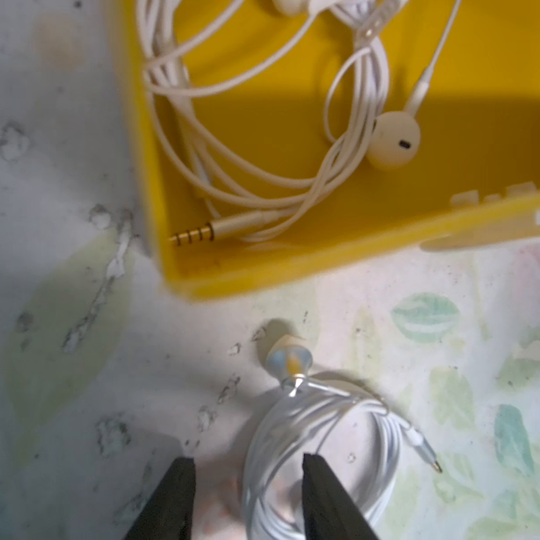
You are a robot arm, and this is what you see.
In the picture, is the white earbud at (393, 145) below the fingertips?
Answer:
No
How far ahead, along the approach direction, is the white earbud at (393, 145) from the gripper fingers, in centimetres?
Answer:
Roughly 3.9 cm
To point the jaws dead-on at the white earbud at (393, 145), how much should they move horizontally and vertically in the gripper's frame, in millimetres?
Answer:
Right 45 mm / up 83 mm
